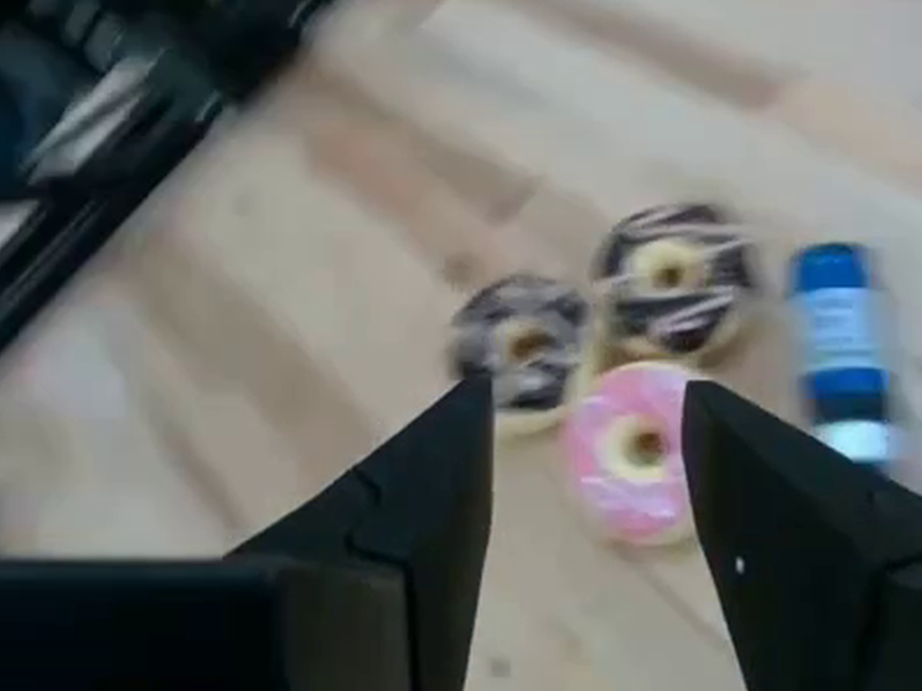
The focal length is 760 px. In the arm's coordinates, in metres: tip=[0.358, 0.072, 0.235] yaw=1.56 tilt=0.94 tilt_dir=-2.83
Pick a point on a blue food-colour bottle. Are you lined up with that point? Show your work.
Blue food-colour bottle: pixel (835, 300)
Going straight down, the gripper lands at: (787, 602)
Offset right in the picture: about 0.042 m
Offset up in the picture: about 0.116 m
Picture right, in the arm's axes = (cos(yaw), sin(yaw)) = (cos(1.56), sin(1.56)) = (0.011, 1.000)
Picture up, in the arm's axes = (-sin(yaw), cos(yaw)) = (-1.000, 0.011)
Move = offset right * picture right + offset up * picture up = 0.042 * (0.011, 1.000) + 0.116 * (-1.000, 0.011) = (-0.116, 0.043) m
Target = tip + move = (0.358, 0.072) + (-0.116, 0.043) = (0.242, 0.115) m
Length of the move = sqrt((-0.116)^2 + 0.043^2) = 0.124 m
Lined up (within 0.02 m)? 0.124 >= 0.02, so no
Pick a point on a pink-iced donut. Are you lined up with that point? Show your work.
Pink-iced donut: pixel (624, 427)
Going straight down, the gripper lands at: (787, 602)
Offset right in the picture: about -0.057 m
Offset up in the picture: about 0.073 m
Picture right, in the arm's axes = (cos(yaw), sin(yaw)) = (cos(1.56), sin(1.56)) = (0.011, 1.000)
Picture up, in the arm's axes = (-sin(yaw), cos(yaw)) = (-1.000, 0.011)
Move = offset right * picture right + offset up * picture up = -0.057 * (0.011, 1.000) + 0.073 * (-1.000, 0.011) = (-0.074, -0.056) m
Target = tip + move = (0.358, 0.072) + (-0.074, -0.056) = (0.284, 0.016) m
Length of the move = sqrt((-0.074)^2 + (-0.056)^2) = 0.093 m
Lined up (within 0.02 m)? 0.093 >= 0.02, so no
